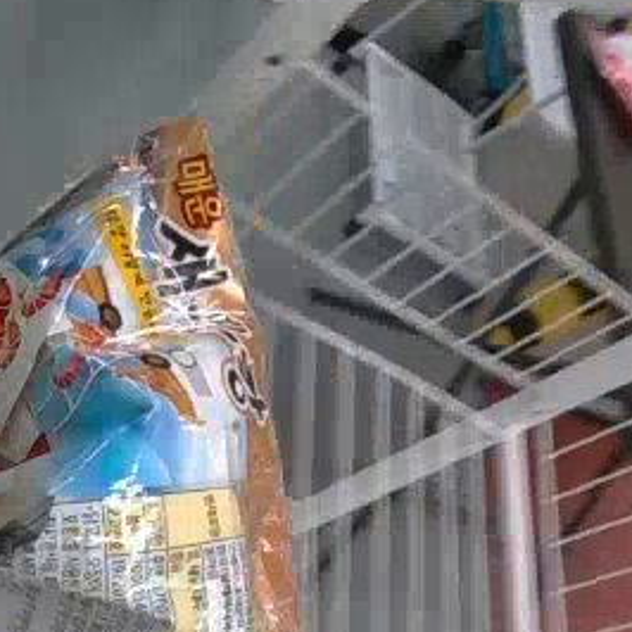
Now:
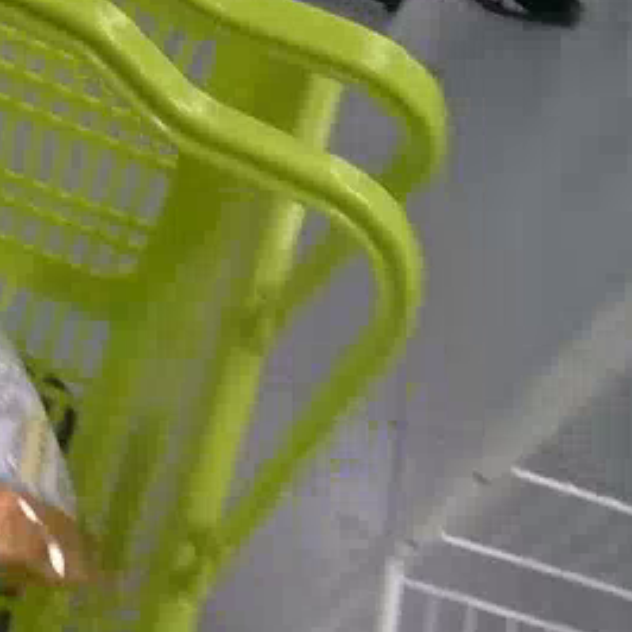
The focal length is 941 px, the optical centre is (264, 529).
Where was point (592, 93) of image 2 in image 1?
[198, 37]
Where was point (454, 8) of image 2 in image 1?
out of view
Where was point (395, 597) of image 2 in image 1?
out of view
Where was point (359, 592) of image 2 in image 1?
out of view
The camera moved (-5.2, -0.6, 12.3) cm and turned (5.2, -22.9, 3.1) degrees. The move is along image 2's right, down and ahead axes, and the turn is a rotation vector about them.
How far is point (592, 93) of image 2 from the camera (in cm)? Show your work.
Same point in image 1: (198, 37)
Lens distortion: too large to triangulate
Depth by eye ≈ 195.7 cm
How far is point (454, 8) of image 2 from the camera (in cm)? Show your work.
Same point in image 1: out of view, so can't triangulate
Depth by eye ≈ 195.3 cm
